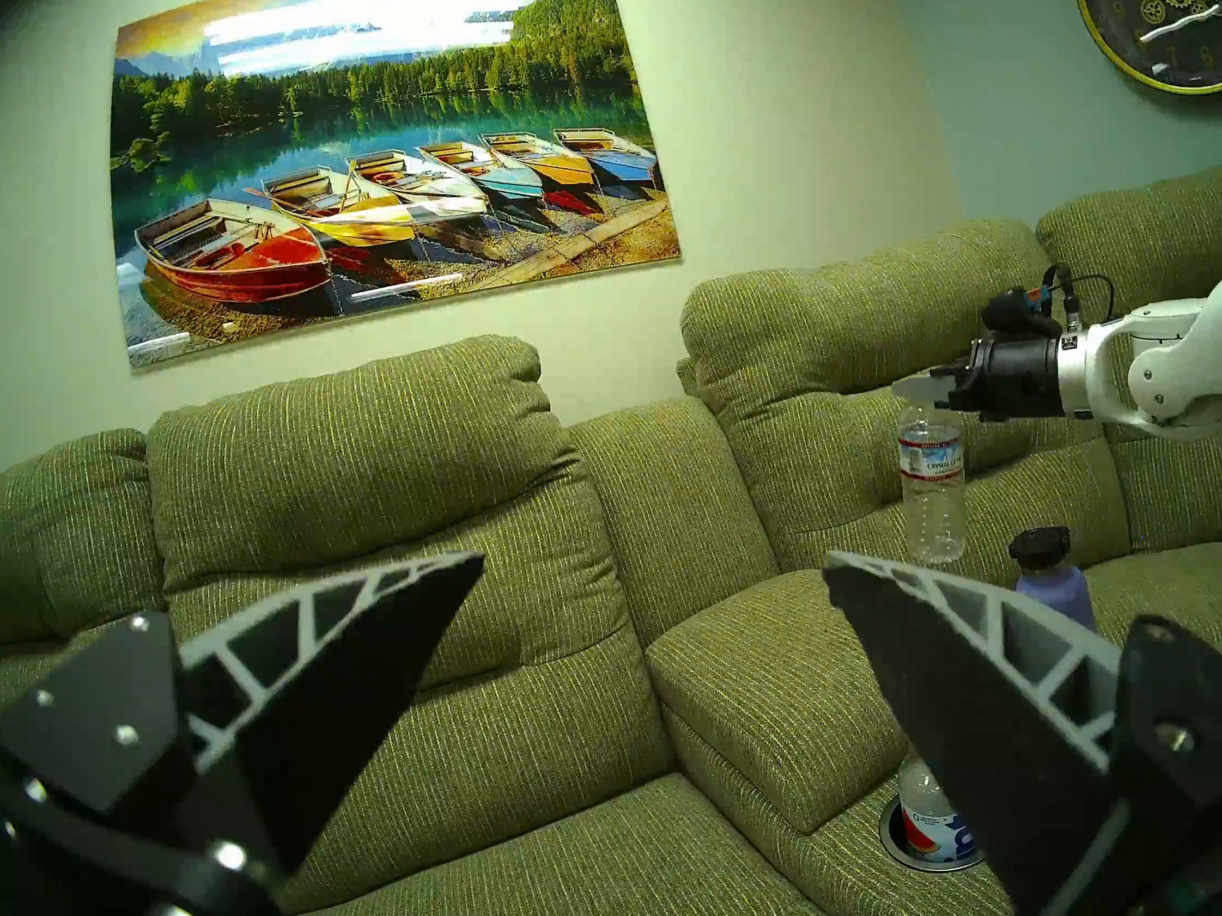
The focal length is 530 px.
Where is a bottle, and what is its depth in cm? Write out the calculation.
Position in the image: (929, 436)
Edges: (902, 485), (964, 481)
Apparent size = √((964 - 902)² + (485 - 481)²) = 62 px
Physical size ≈ 5.9 cm
Distance = focal length × physical size / apparent size = 530 × 5.9 / 62 = 50.4 cm
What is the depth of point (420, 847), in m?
0.529
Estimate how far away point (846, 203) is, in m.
1.489
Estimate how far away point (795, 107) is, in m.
1.435
